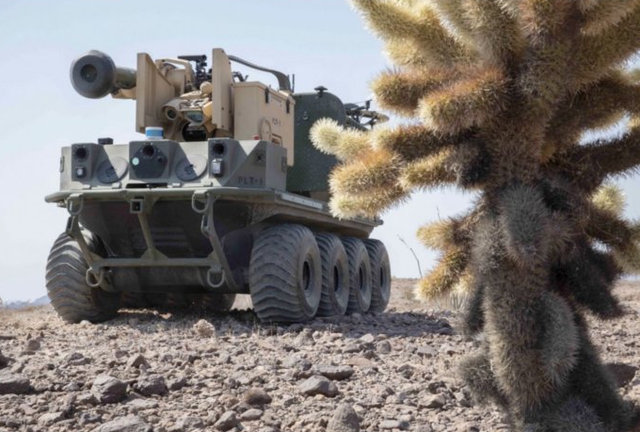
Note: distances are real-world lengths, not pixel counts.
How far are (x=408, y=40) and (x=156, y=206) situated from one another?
5717 millimetres

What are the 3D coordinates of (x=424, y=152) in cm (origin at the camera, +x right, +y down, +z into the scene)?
(50, -30, 475)

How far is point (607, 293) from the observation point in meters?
4.84

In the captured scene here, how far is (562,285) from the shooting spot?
16.1ft

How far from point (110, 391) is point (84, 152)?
15.8 ft

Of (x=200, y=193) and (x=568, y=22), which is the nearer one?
(x=568, y=22)

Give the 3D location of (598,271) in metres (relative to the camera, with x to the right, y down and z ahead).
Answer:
(1.35, 0.27, 4.86)

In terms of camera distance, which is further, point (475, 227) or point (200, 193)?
point (200, 193)

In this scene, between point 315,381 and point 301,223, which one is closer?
point 315,381

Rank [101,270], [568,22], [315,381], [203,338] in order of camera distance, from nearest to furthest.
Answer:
[568,22]
[315,381]
[203,338]
[101,270]

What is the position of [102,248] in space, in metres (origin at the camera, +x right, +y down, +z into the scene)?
(-2.36, 0.36, 10.83)

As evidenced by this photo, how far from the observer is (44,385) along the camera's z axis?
627 cm

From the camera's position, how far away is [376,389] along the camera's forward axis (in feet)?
20.1

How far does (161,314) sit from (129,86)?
8.92ft

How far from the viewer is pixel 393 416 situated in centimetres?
560

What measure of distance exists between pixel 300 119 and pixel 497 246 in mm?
8336

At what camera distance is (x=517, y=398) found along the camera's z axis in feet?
15.5

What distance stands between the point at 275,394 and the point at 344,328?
3.64 metres

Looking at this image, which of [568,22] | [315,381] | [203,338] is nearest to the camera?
[568,22]

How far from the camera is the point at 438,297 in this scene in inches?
192

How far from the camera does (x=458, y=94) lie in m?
4.37

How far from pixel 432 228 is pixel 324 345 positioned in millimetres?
3206

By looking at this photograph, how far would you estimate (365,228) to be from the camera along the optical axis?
46.5ft
